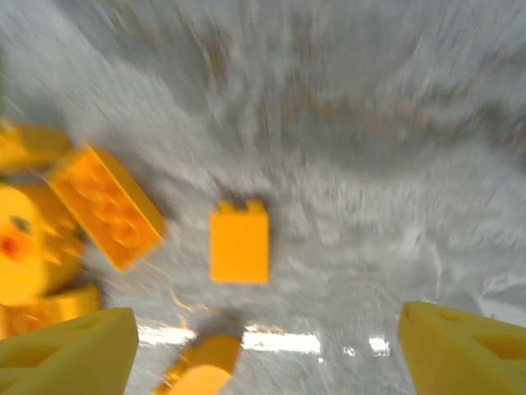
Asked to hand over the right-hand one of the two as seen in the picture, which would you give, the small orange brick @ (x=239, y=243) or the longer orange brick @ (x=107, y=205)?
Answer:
the small orange brick
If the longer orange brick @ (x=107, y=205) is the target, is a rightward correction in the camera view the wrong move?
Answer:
yes
